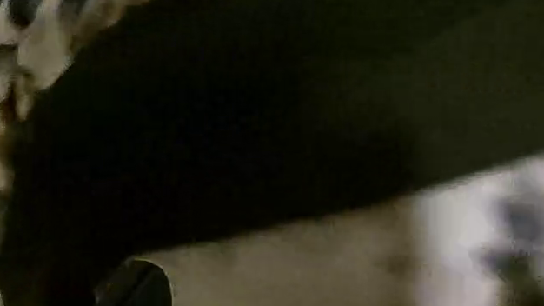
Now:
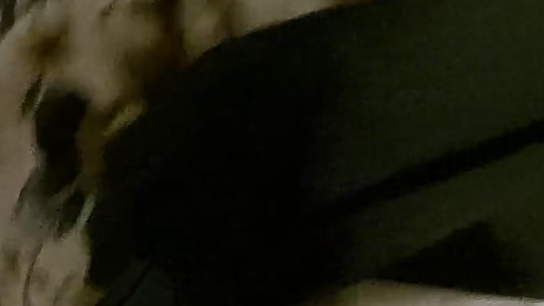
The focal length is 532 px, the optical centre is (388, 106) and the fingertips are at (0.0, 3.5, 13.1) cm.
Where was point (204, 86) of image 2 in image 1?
[31, 143]
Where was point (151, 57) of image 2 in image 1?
[6, 140]
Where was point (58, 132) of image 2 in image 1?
out of view
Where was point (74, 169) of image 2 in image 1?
out of view
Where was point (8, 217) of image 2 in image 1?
out of view
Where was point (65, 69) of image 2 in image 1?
out of view
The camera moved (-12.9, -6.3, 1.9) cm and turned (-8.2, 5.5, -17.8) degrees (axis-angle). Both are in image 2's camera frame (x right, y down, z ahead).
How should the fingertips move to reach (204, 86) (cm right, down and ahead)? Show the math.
Match in image 1: (31, 143)
Lens distortion: too large to triangulate
Depth by eye ≈ 18.6 cm
Right of the camera ≈ -6.7 cm
Down from the camera ≈ -0.7 cm
Offset = (right, down, depth) − fingertips = (-6.7, -0.7, 18.6) − (0.0, 3.5, 13.1) = (-6.7, -4.2, 5.5) cm
Between the fingers? no
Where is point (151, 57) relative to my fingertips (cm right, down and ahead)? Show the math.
Match in image 1: (6, 140)
Lens distortion: too large to triangulate
Depth by eye ≈ 19.3 cm
Right of the camera ≈ -9.2 cm
Down from the camera ≈ -1.9 cm
Offset = (right, down, depth) − fingertips = (-9.2, -1.9, 19.3) − (0.0, 3.5, 13.1) = (-9.2, -5.4, 6.2) cm
Between the fingers? no
